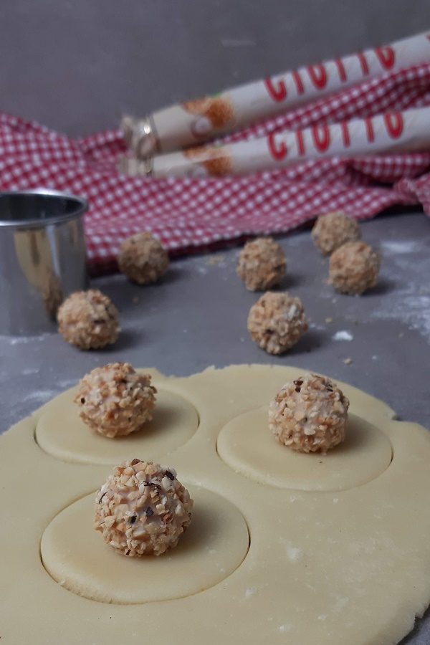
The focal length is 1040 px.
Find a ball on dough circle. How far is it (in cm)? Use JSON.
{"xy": [142, 509], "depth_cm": 25.4}
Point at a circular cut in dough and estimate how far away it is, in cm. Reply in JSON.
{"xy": [145, 572], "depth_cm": 25.3}
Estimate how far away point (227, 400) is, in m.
0.328
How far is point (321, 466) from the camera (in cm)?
28.9
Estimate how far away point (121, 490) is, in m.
0.256
